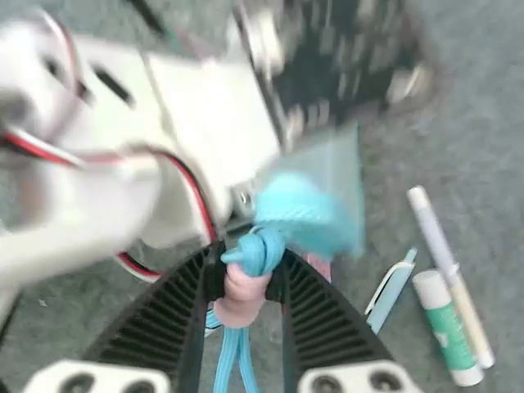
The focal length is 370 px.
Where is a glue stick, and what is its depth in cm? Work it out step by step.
Location: (430, 284)
Edges: (434, 334), (460, 323)
Size in pixels = √((460 - 434)² + (334 - 323)²) = 28 px
Physical size ≈ 1.9 cm
Depth = focal length × physical size / size in pixels = 370 × 1.9 / 28 = 25.1 cm
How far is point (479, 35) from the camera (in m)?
0.320
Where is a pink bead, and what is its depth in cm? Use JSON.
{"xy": [237, 309], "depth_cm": 12.9}
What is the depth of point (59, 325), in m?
0.243
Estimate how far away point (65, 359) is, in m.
0.241
